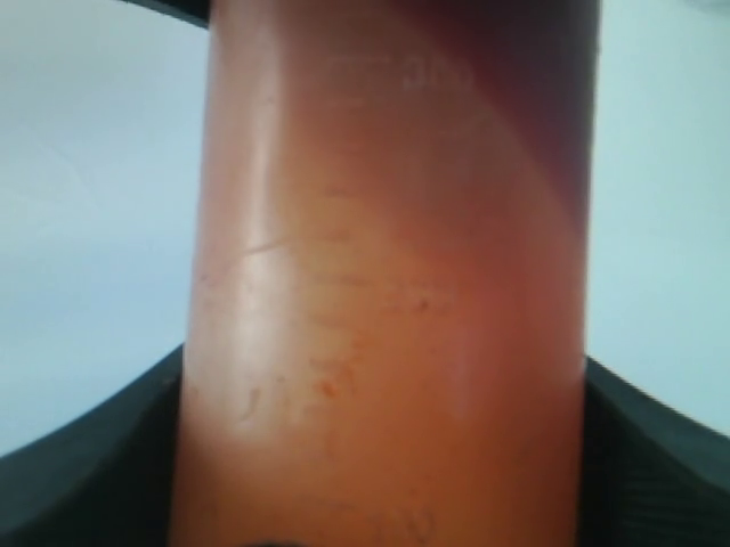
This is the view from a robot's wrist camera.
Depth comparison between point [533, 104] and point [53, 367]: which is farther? point [53, 367]
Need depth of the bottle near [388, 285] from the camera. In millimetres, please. about 78 mm
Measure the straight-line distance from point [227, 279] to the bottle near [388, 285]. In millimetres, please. about 25 mm
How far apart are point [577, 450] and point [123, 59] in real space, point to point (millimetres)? about 419 mm
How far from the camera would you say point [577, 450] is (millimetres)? about 95 mm
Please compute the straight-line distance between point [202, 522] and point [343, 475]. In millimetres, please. about 26 mm
